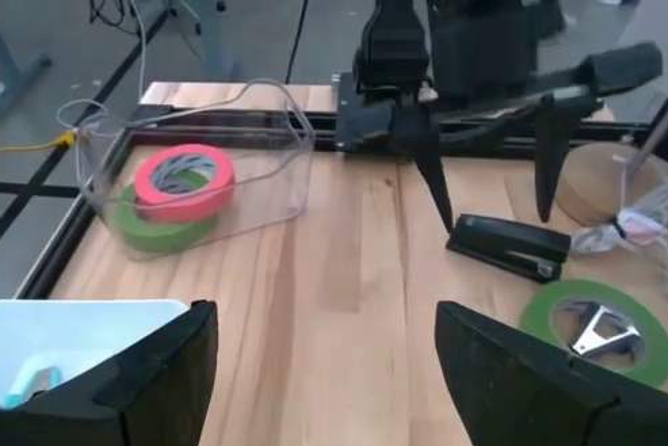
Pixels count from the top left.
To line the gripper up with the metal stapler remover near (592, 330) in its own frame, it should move 27 cm right and 16 cm down.
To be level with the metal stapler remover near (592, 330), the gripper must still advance 26 cm.
